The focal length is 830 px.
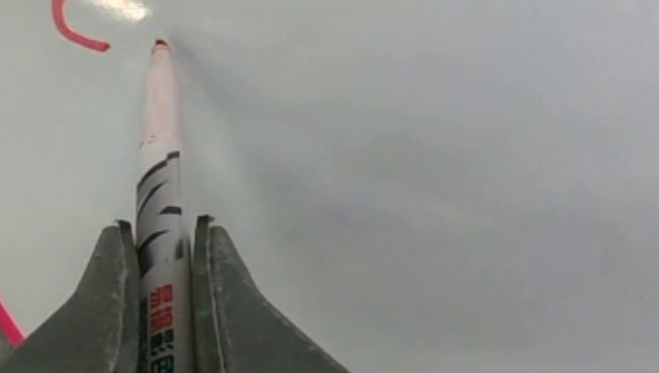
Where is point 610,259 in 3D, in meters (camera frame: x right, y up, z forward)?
(0.057, -0.015, 0.185)

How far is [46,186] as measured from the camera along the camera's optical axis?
0.213 meters

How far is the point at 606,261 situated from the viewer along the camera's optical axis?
0.185 meters

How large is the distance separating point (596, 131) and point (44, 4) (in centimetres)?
12.3

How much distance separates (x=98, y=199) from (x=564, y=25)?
119 mm

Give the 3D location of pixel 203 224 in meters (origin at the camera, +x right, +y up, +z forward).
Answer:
(-0.021, -0.006, 0.137)

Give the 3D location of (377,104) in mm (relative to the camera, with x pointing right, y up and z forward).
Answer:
(9, 18, 179)

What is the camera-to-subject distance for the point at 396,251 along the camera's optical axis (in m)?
0.196

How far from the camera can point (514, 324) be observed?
0.651 feet

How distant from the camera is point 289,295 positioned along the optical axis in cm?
21.0

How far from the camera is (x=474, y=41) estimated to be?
168 millimetres

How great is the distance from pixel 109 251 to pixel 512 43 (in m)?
0.090

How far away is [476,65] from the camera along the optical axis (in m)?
0.170

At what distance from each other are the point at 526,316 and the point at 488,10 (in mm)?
72

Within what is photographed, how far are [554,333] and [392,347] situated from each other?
0.123 feet

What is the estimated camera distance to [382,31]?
17.1cm

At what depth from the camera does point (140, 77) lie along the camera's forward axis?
0.189m

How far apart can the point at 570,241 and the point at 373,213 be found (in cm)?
4.1
